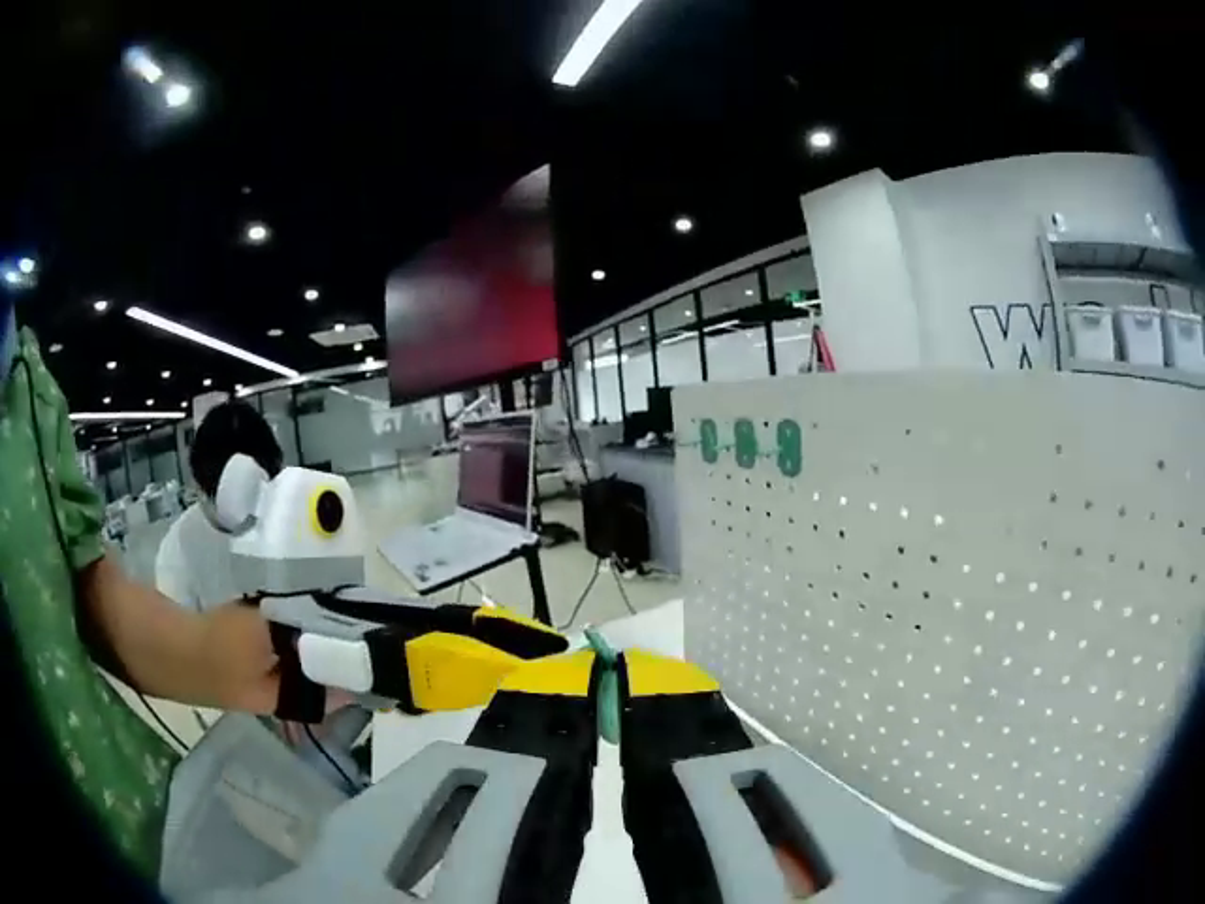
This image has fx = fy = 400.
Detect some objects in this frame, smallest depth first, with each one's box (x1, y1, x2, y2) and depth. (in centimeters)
- large display screen: [384, 168, 561, 405]; 64.8 cm
- laptop: [378, 412, 538, 593]; 83.9 cm
- black speaker: [582, 476, 651, 567]; 271.7 cm
- black computer monitor: [623, 411, 653, 446]; 295.7 cm
- black computer monitor: [646, 386, 674, 435]; 296.2 cm

